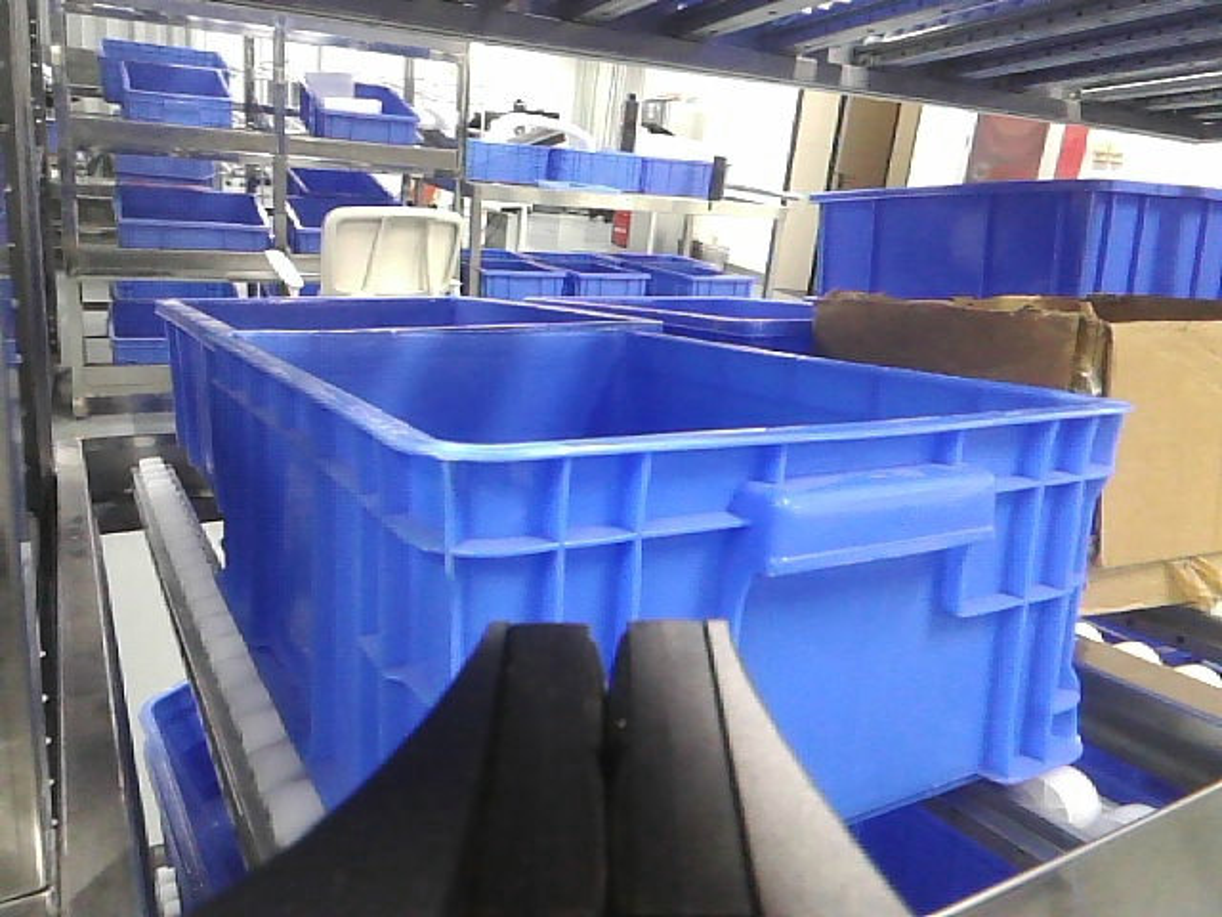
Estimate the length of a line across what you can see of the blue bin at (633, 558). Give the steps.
Actual size ≈ 44.7 cm
Edge pixels: (227, 548), (1084, 570)
Apparent size = √((1084 - 227)² + (570 - 548)²) = 857 px
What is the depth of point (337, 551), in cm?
34.4
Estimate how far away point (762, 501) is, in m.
0.299
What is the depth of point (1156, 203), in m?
1.103
